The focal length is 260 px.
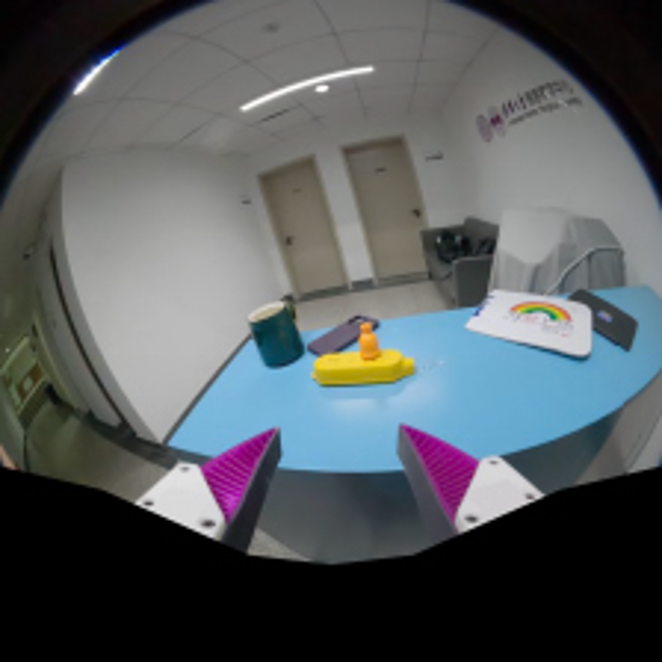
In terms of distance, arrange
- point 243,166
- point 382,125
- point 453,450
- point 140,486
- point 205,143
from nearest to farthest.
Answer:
point 453,450 → point 140,486 → point 205,143 → point 382,125 → point 243,166

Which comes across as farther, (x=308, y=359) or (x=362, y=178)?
(x=362, y=178)

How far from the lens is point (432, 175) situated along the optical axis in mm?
2825

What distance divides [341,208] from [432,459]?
364.4 centimetres

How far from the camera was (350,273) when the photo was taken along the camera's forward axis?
370.3 centimetres

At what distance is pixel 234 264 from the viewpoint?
2.893 metres

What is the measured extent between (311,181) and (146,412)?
345.4 cm

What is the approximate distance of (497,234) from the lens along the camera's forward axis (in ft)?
6.282

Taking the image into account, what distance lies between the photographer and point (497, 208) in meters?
2.004

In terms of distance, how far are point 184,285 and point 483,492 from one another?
2494 mm

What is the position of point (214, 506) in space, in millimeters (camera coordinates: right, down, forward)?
(-42, 63, 68)

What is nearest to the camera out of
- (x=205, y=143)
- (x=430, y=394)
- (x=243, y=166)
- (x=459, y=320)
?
(x=430, y=394)

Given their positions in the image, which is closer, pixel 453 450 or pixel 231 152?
pixel 453 450

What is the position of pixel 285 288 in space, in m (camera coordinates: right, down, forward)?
(-0.731, -0.665, 4.014)

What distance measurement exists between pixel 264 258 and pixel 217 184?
1344 mm

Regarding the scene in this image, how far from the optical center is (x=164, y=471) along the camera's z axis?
4.171 feet

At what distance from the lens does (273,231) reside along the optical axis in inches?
141.91

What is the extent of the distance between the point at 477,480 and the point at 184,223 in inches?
108.52

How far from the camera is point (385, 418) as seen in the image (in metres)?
0.340

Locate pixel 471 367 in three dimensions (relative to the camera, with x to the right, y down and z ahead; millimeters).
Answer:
(228, 61, 375)

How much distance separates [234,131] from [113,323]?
2404 millimetres

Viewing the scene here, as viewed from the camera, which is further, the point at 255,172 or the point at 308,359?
the point at 255,172

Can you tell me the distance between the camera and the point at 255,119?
2007 millimetres
